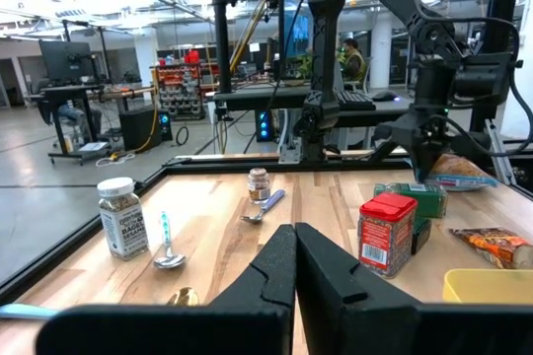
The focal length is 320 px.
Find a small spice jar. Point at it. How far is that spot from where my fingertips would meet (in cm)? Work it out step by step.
Where the fingertips would meet: pixel (293, 236), depth ≈ 11.0 cm
Small spice jar: pixel (118, 203), depth ≈ 42.5 cm
Forward = object depth − fingertip depth = 42.5 − 11.0 = 31.5 cm
Right of the fingertips ≈ -20.3 cm
Down from the fingertips ≈ 1.2 cm
Total distance = √(forward² + right² + down²) = √(31.5² + (-20.3)² + 1.2²) = 37.5 cm
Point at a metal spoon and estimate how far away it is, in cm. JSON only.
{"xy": [255, 220], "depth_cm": 52.0}
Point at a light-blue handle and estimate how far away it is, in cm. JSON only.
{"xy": [16, 311], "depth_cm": 34.4}
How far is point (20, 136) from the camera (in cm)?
523.0
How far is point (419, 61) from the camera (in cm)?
52.7
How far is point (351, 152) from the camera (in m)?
0.845
